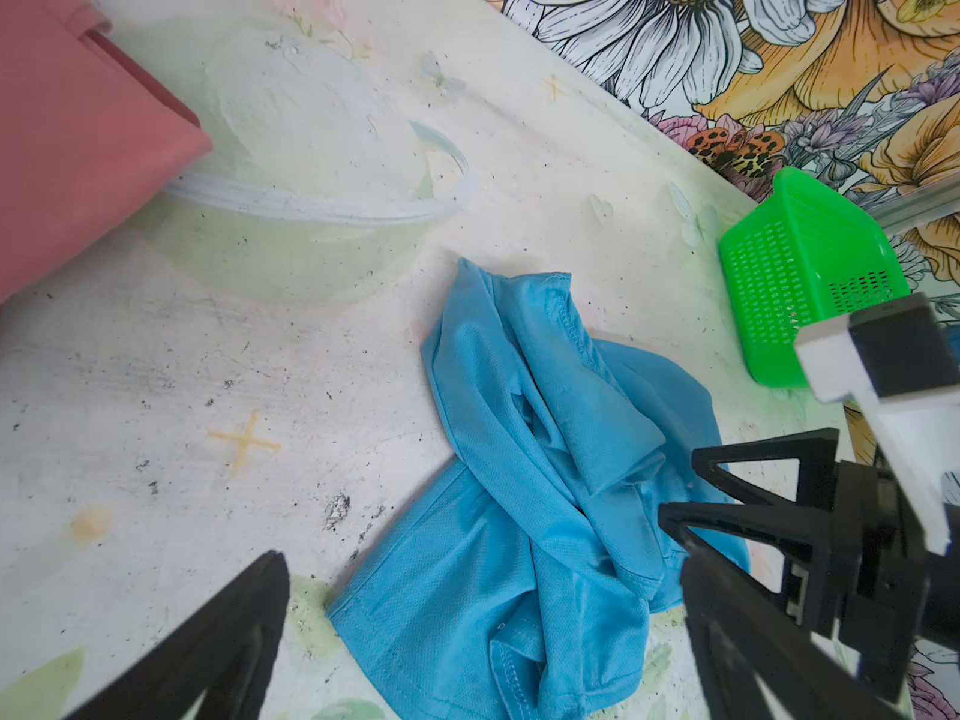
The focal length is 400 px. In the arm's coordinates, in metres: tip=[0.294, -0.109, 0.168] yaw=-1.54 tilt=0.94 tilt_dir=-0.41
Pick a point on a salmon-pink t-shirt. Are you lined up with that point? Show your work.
Salmon-pink t-shirt: pixel (20, 156)
Where the gripper would land, going straight down: (335, 537)
Offset right in the picture ≈ -0.140 m
Offset up in the picture ≈ 0.127 m
Picture right, in the arm's axes = (cos(yaw), sin(yaw)) = (cos(-1.54), sin(-1.54)) = (0.031, -1.000)
Picture up, in the arm's axes = (-sin(yaw), cos(yaw)) = (1.000, 0.031)
Move = offset right * picture right + offset up * picture up = -0.140 * (0.031, -1.000) + 0.127 * (1.000, 0.031) = (0.123, 0.144) m
Target = tip + move = (0.294, -0.109) + (0.123, 0.144) = (0.417, 0.035) m
Length of the move = sqrt(0.123^2 + 0.144^2) = 0.189 m
Lined up (within 0.02 m)? 0.189 >= 0.02, so no
